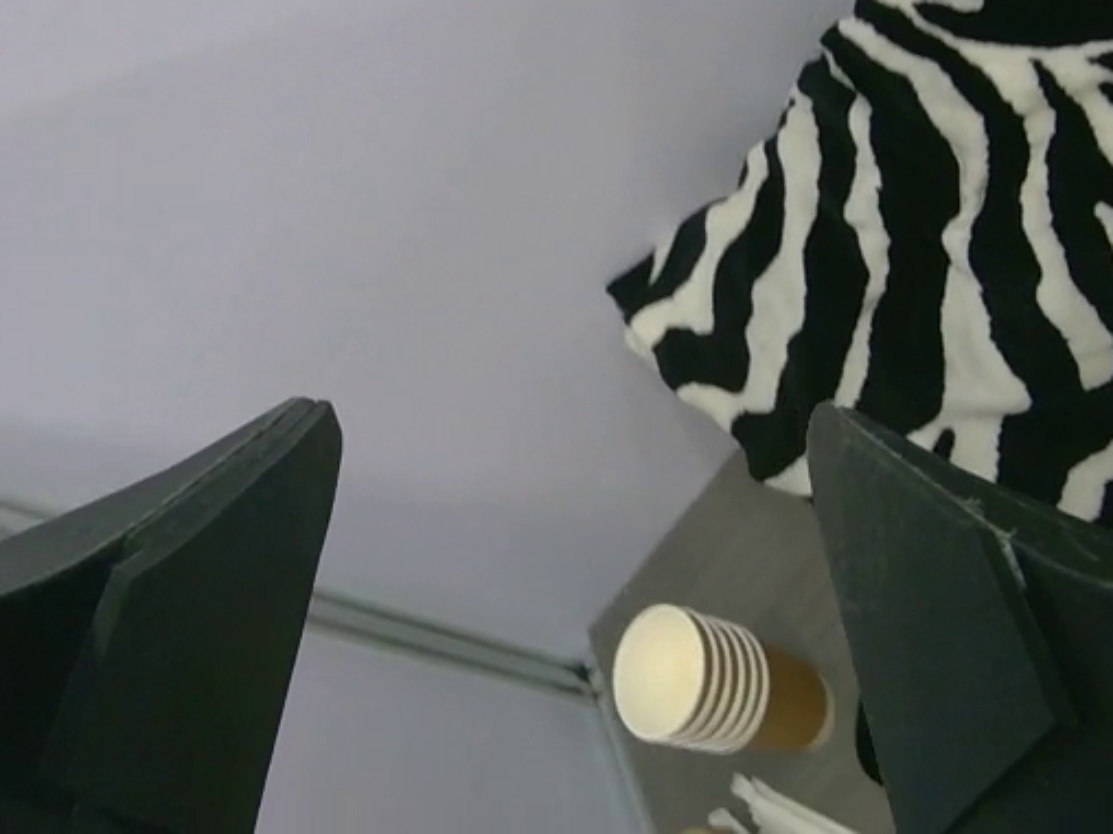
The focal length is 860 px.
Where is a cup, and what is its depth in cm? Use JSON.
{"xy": [700, 686], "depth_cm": 56.2}
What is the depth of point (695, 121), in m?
0.694
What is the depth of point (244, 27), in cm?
57.9
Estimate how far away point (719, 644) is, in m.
0.586
